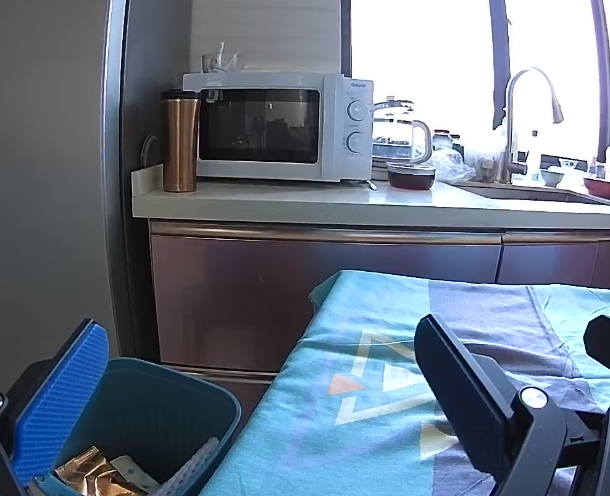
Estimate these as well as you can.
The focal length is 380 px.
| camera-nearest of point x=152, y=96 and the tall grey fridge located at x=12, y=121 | the tall grey fridge located at x=12, y=121 |
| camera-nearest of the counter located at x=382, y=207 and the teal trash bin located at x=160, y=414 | the teal trash bin |
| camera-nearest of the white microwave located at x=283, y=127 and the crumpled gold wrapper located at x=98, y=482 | the crumpled gold wrapper |
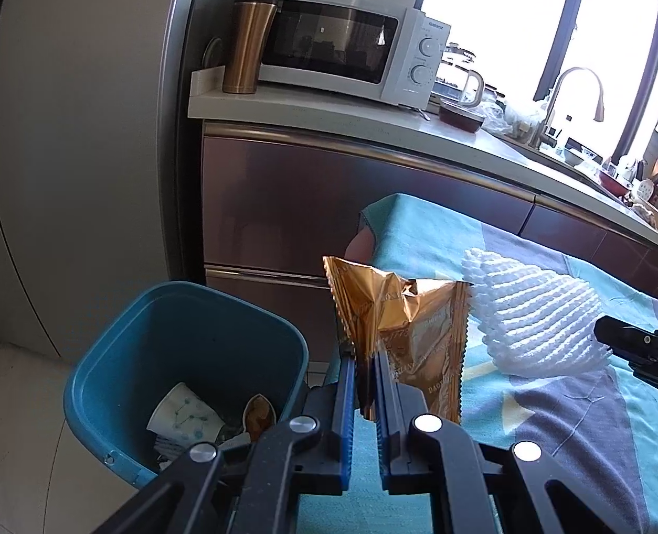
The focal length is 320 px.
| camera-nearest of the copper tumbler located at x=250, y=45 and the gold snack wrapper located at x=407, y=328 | the gold snack wrapper |
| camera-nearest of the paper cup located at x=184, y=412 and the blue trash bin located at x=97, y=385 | the blue trash bin |
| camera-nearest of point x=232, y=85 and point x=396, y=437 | point x=396, y=437 |
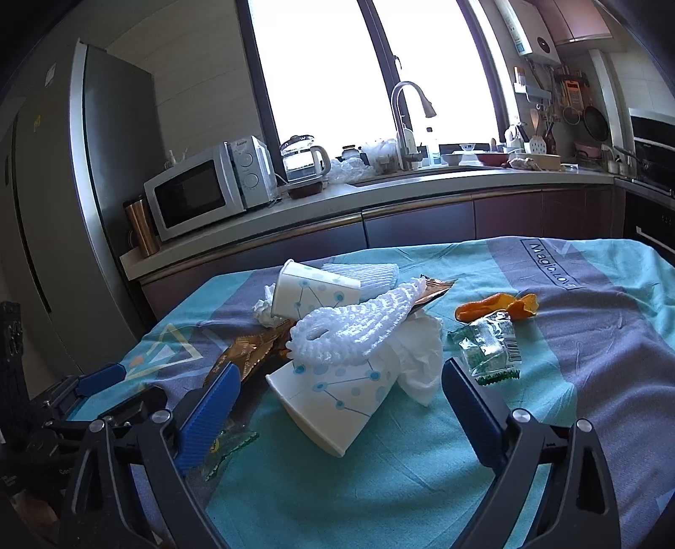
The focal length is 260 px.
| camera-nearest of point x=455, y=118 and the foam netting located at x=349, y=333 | the foam netting located at x=349, y=333 |
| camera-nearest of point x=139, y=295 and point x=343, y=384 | point x=343, y=384 |
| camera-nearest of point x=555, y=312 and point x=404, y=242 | point x=555, y=312 |
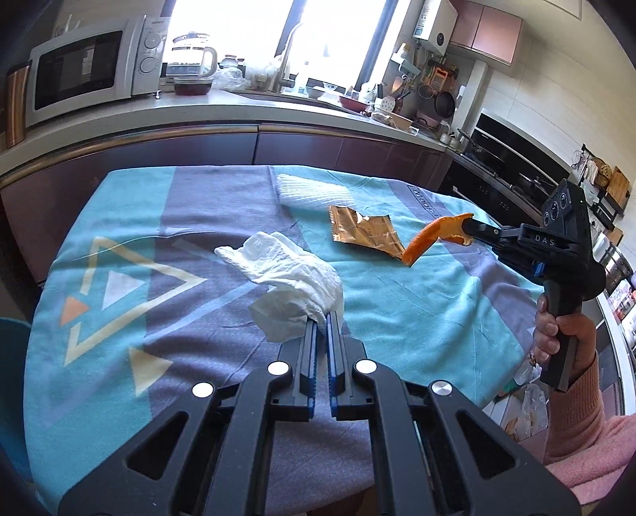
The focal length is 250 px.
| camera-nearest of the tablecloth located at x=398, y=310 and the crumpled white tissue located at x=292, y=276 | the crumpled white tissue |
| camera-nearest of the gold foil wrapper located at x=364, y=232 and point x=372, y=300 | point x=372, y=300 |
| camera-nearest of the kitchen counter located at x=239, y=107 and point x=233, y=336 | point x=233, y=336 |
